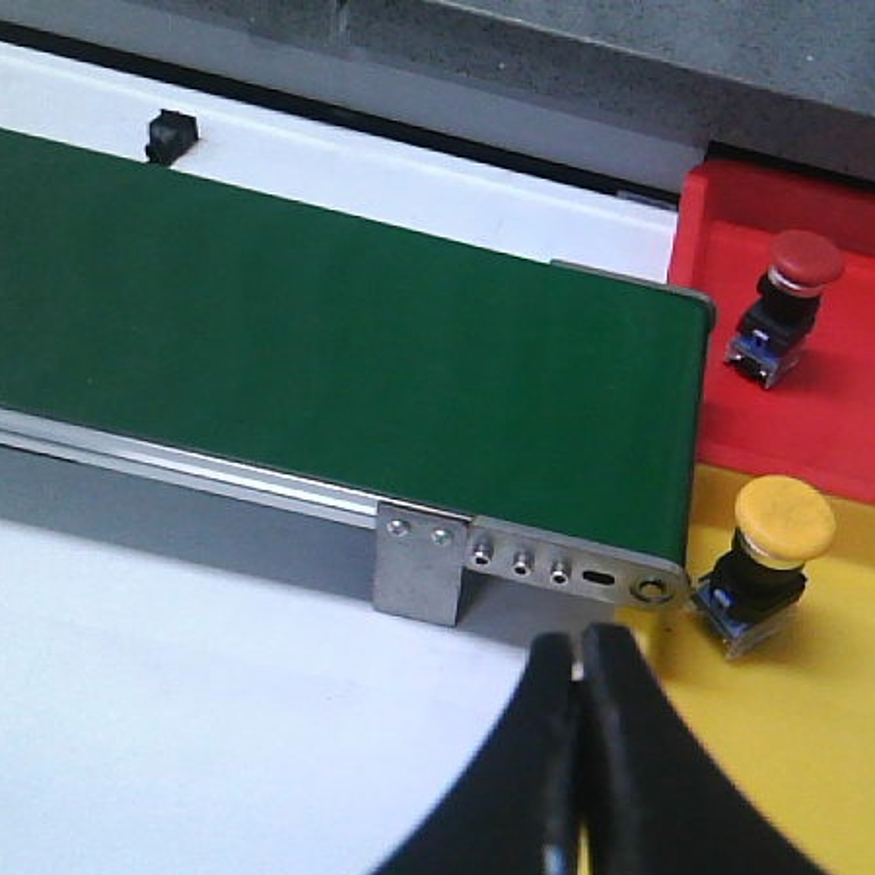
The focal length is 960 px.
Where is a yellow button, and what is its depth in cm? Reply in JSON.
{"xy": [784, 516], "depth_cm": 35.0}
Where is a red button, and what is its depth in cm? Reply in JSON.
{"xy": [805, 257], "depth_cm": 45.9}
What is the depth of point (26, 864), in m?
0.302
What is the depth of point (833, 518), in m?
0.354
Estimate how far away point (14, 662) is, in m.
0.344
